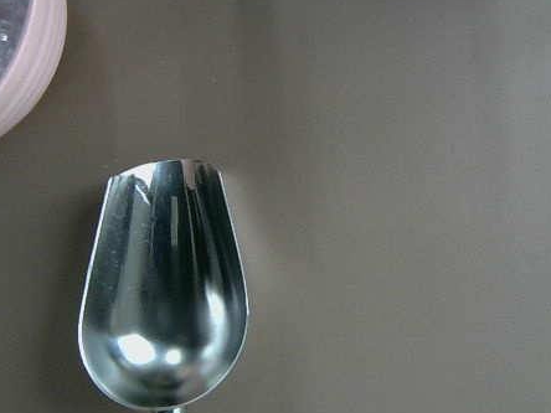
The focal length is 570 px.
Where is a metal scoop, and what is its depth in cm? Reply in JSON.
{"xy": [163, 319], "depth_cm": 33.7}
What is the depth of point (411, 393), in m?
0.356
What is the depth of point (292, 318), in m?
0.361
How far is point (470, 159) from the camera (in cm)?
36.5
